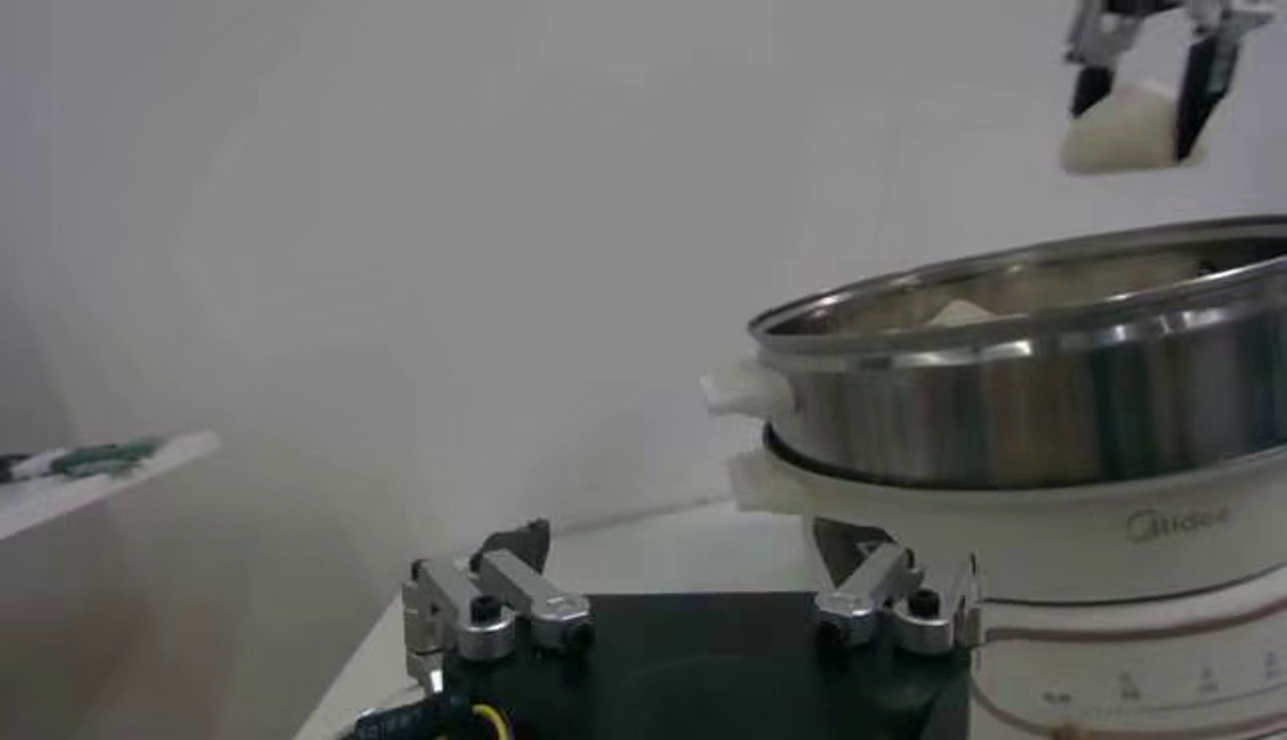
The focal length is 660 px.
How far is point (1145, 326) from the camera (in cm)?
24.4
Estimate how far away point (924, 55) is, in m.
0.66
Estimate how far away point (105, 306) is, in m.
0.70
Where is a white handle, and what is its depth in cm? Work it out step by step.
Pixel: (749, 389)
Edge pixels: (709, 406), (784, 378)
Size in the image = √((784 - 709)² + (406 - 378)²) = 80 px
Actual size ≈ 4.3 cm
Depth = focal length · actual size / size in the image = 660 · 4.3 / 80 = 35.5 cm
